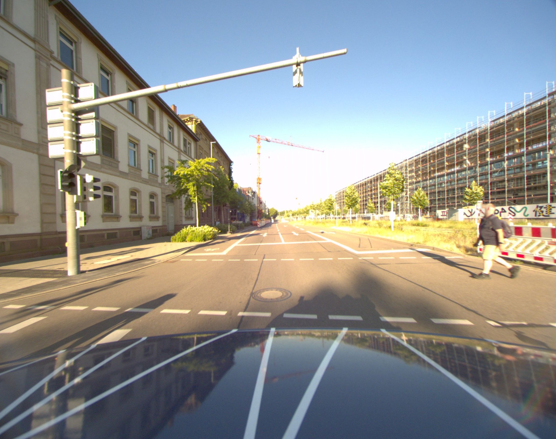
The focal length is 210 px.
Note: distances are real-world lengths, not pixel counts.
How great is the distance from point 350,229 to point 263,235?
831 cm

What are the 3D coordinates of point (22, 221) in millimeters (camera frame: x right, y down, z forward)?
(-10374, 67, 8443)

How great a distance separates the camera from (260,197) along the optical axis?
6305 cm

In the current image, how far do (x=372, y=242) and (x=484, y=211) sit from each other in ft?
139

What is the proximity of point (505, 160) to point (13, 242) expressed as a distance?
6617 centimetres

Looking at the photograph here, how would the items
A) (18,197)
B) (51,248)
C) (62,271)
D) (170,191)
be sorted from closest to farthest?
(62,271) < (18,197) < (51,248) < (170,191)

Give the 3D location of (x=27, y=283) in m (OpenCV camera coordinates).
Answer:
(-7.23, 1.83, 5.97)

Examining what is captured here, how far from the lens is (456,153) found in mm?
52478

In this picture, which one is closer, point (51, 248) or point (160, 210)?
point (51, 248)

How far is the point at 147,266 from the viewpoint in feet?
26.5

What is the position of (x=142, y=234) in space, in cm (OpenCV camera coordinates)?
(-1037, 118, 1603)

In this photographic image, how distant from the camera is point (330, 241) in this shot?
45.7 feet

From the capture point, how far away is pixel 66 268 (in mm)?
7535

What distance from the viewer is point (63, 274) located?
6837mm

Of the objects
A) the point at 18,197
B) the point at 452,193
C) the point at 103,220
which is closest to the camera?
the point at 18,197

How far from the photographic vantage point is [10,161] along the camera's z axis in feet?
26.4

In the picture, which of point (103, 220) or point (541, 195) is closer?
point (103, 220)

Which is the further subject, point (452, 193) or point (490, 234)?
point (452, 193)

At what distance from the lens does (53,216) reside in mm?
9544

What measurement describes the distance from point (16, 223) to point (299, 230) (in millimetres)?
22027

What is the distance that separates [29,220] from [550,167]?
204ft

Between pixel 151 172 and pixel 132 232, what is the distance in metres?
5.52

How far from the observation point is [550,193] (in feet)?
119
